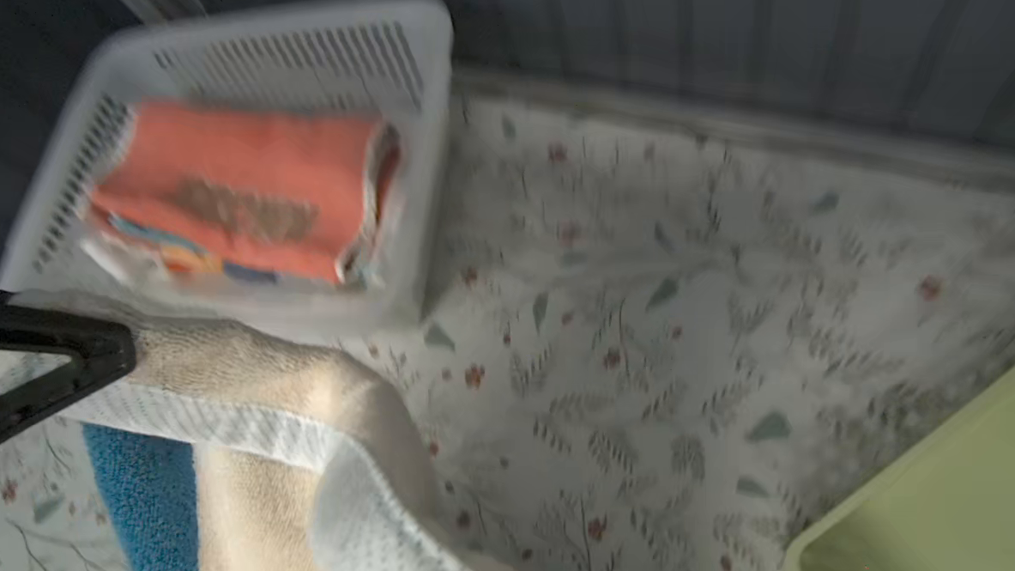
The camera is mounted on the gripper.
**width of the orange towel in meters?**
~0.127m.

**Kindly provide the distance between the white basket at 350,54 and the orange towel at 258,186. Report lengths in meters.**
~0.133m.

